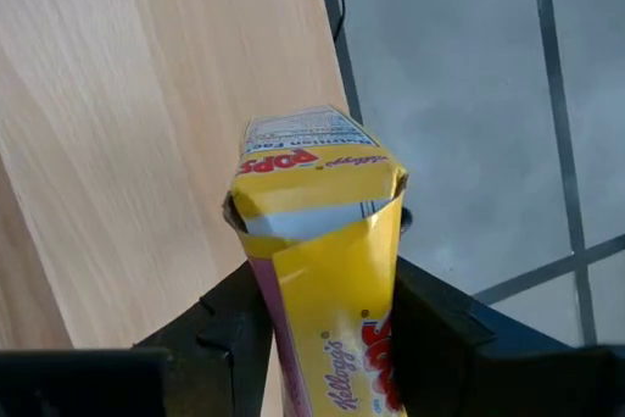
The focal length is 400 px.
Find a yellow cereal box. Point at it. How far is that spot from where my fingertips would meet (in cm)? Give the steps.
Where the fingertips would meet: at (330, 266), depth ≈ 10.9 cm
Yellow cereal box: at (313, 242), depth ≈ 7.2 cm
Forward = object depth - fingertip depth = 7.2 - 10.9 = -3.7 cm
Right of the fingertips ≈ -0.7 cm
Down from the fingertips ≈ -1.1 cm
Straight-line distance = √(forward² + right² + down²) = √((-3.7)² + (-0.7)² + (-1.1)²) = 3.9 cm
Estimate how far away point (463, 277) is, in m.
1.471
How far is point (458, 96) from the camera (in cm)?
139.0
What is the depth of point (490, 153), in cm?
144.9
